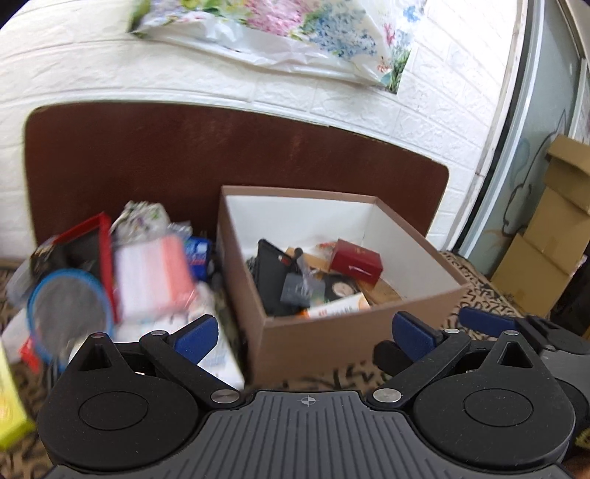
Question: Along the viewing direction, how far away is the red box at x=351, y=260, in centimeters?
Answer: Maybe 42.6 centimeters.

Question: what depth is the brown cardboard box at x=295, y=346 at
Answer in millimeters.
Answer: I'd say 243 millimeters.

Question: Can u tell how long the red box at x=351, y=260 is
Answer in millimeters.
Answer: 85 millimeters or so.

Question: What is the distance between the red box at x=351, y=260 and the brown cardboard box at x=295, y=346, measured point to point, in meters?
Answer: ~0.213 meters

